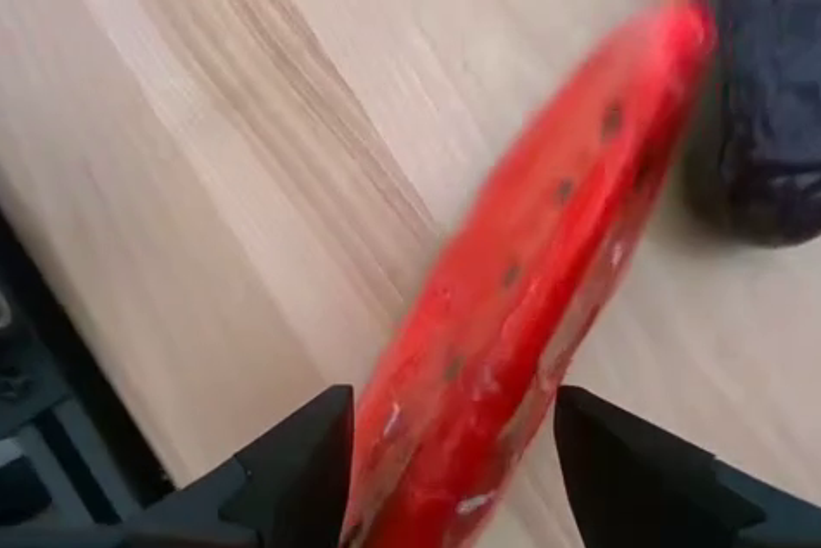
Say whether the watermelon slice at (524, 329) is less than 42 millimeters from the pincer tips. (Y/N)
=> Y
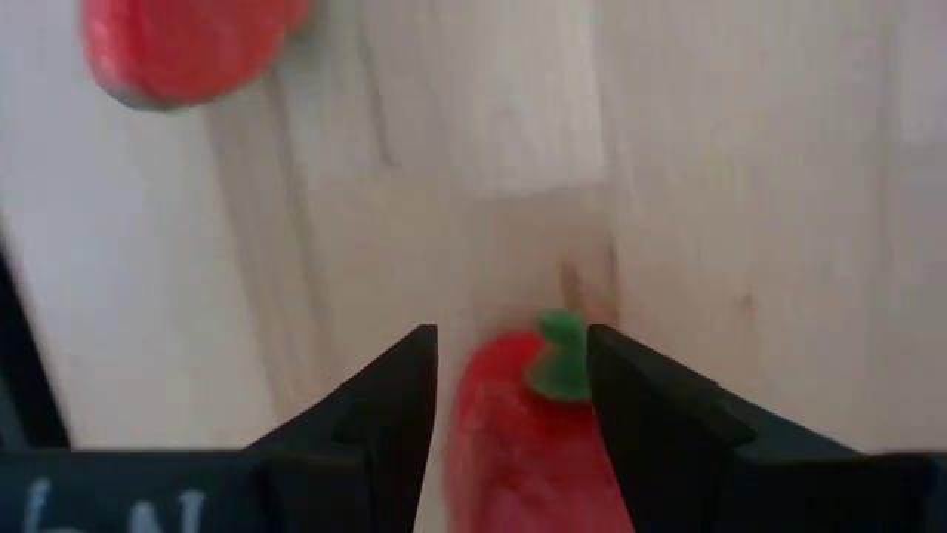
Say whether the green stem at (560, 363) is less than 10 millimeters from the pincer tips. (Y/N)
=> N
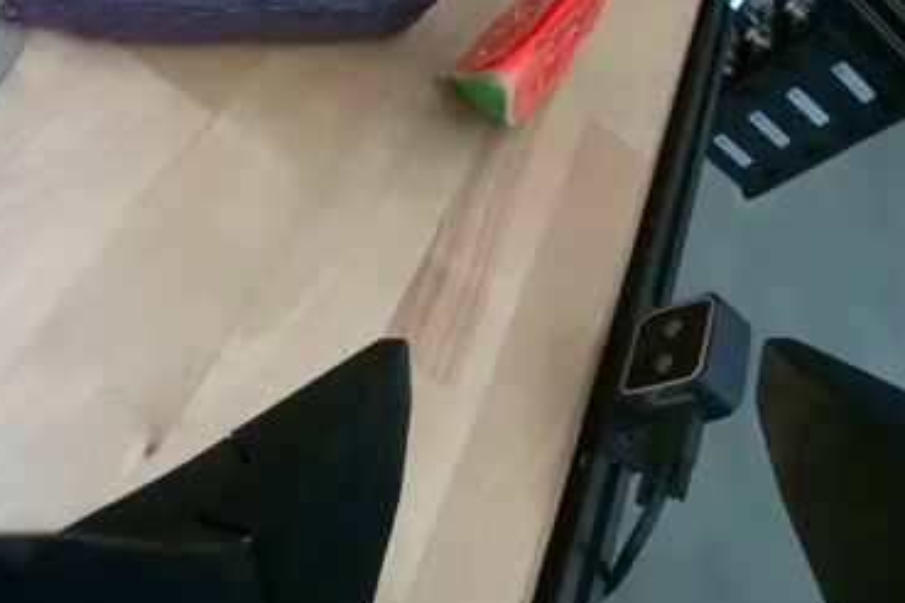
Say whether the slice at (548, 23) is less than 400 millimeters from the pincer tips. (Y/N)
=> Y
